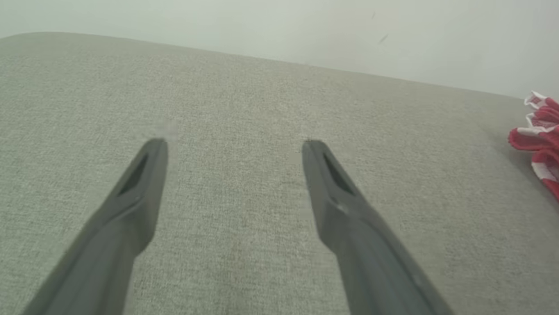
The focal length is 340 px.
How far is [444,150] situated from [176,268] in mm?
257

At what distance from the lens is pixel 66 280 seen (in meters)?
0.058

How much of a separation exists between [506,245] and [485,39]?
1.736 ft

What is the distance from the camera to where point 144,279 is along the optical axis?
17.2 cm

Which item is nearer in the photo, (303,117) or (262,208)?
(262,208)

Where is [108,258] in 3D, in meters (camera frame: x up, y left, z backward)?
(-0.021, 0.035, -0.065)

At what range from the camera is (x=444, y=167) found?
0.991 ft

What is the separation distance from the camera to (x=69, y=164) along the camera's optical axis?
214 millimetres

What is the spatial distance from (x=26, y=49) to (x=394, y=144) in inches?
16.24

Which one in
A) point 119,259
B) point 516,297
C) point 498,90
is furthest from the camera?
point 498,90

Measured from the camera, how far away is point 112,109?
268 mm

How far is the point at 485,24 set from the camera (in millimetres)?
632

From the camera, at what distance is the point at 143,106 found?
280 millimetres

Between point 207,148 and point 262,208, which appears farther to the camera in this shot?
point 207,148

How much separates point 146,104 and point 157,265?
158 millimetres

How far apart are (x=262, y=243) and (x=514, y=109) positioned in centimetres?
40.0

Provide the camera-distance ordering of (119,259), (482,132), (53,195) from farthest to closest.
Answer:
(482,132) → (53,195) → (119,259)

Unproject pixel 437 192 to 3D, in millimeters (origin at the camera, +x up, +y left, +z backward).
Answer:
(-26, -117, -272)

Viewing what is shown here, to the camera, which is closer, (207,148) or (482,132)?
(207,148)

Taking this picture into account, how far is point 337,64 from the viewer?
2.143 ft

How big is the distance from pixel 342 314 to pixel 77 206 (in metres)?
0.165

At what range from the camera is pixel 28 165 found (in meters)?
0.206

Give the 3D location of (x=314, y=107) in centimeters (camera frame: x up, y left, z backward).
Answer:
(4.9, -3.4, -33.6)
